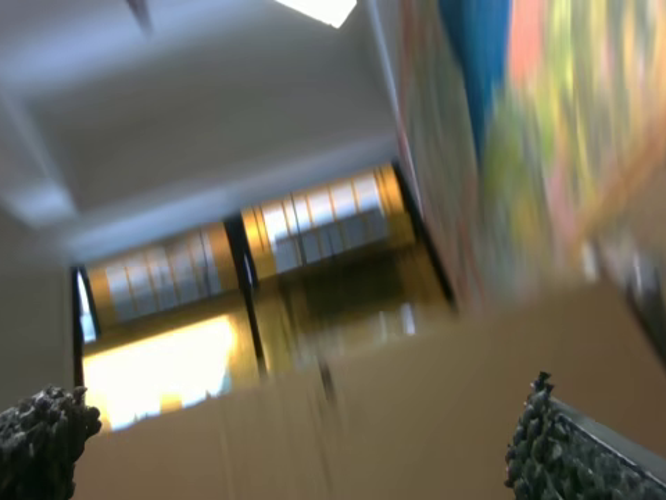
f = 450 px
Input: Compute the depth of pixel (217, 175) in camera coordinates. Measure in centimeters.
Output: approximately 271.1 cm
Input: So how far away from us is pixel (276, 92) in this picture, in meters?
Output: approximately 2.784 m
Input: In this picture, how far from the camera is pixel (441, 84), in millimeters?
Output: approximately 1674 mm
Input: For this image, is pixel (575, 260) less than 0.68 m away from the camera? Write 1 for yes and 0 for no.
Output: 0
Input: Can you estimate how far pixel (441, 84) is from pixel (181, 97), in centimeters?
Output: approximately 162.0 cm
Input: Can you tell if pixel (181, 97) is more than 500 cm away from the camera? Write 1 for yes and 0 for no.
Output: 0
